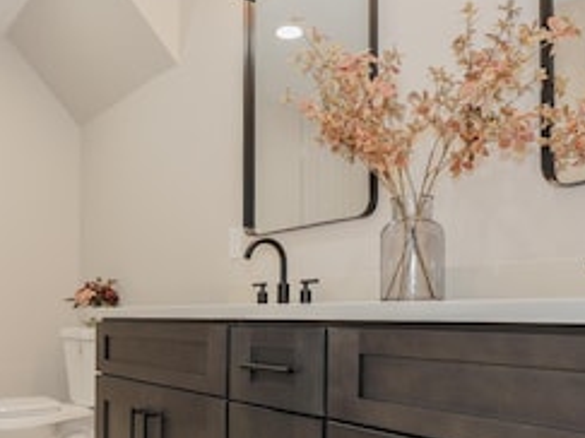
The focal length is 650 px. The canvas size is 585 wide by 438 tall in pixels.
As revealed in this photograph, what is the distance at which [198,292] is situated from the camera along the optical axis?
258 centimetres

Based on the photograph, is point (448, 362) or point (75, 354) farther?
point (75, 354)

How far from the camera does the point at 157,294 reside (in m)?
2.86

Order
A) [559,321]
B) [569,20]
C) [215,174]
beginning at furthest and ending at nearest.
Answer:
[215,174] → [569,20] → [559,321]

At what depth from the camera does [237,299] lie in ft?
7.75

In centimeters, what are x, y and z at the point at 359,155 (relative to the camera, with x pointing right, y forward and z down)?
(14, 150, -13)

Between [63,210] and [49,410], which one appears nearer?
[49,410]

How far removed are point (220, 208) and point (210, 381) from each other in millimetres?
1140

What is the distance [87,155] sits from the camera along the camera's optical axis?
3.60 m

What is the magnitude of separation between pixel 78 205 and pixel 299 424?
9.14 ft

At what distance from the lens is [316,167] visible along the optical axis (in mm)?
2060

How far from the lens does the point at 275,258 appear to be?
7.30 feet

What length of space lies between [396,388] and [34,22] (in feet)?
9.74

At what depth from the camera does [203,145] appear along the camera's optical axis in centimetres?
262

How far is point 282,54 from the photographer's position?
2.27 m

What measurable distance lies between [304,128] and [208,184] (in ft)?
2.00

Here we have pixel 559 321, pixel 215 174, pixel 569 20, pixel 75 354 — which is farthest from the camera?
pixel 75 354

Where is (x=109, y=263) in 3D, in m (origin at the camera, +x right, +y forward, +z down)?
(-0.96, 3.28, 0.24)

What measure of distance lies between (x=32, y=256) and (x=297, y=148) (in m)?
2.01

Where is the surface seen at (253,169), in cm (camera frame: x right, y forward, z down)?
(-15, 232, -16)

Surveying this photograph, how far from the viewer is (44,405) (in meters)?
2.88

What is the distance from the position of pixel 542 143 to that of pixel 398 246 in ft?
1.13

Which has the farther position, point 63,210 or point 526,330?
point 63,210
